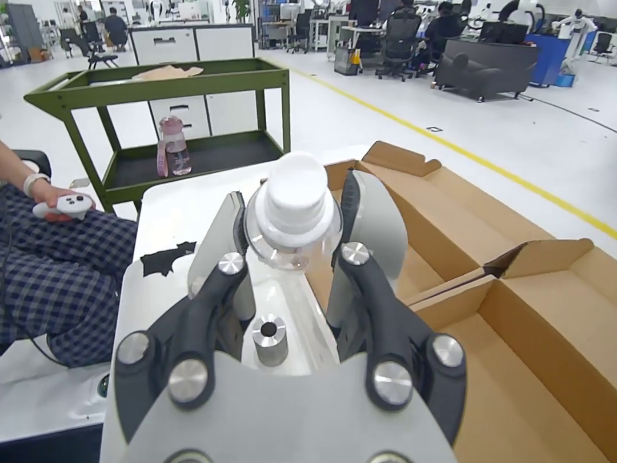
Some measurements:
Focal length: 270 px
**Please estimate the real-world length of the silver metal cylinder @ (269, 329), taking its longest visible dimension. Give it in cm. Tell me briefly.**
Physically, the silver metal cylinder @ (269, 329) is about 6.3 centimetres in length.

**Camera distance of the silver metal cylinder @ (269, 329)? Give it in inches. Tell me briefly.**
From where the picture was taken, the silver metal cylinder @ (269, 329) is about 12.2 inches away.

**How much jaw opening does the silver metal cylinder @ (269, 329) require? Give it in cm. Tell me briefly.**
The silver metal cylinder @ (269, 329) is roughly 3.6 centimetres across.

